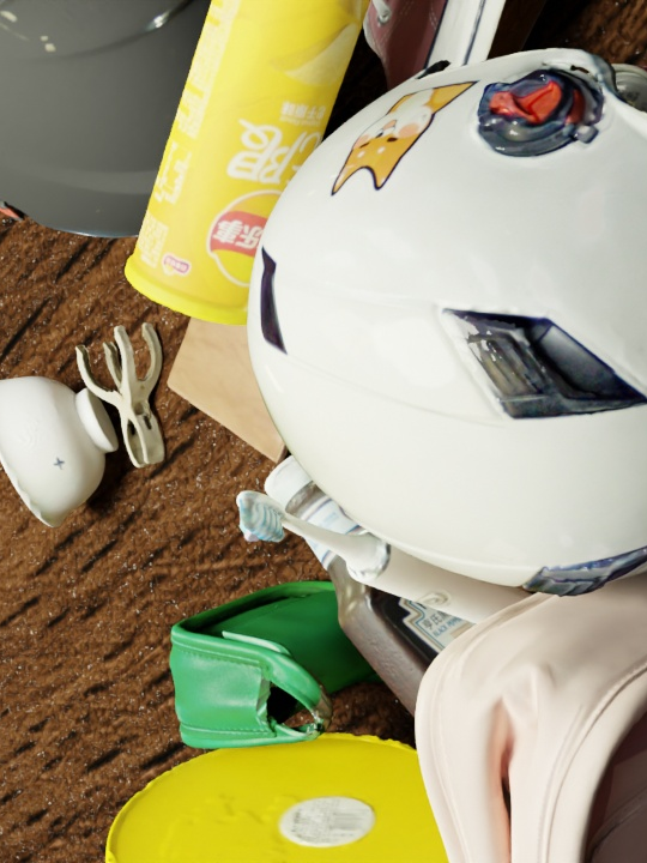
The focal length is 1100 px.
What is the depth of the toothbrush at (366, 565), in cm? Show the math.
Opposite edges: (237, 505), (510, 606)
True size across the view ≈ 14.0 cm
Size in pixels = sqrt((510 - 237)^2 + (606 - 505)^2) = 291 px
Depth = focal length * true size / size in pixels = 1100 * 14.0 / 291 = 52.9 cm
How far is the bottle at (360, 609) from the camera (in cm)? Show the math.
Opposite edges: (265, 482), (443, 648)
True size across the view ≈ 13.5 cm
Size in pixels = sqrt((443 - 265)^2 + (648 - 482)^2) = 243 px
Depth = focal length * true size / size in pixels = 1100 * 13.5 / 243 = 61.1 cm
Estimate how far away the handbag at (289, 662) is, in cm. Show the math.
Opposite edges: (170, 669), (372, 669)
True size across the view ≈ 11.7 cm
Size in pixels = 372 - 170 = 202 px
Depth = focal length * true size / size in pixels = 1100 * 11.7 / 202 = 63.7 cm
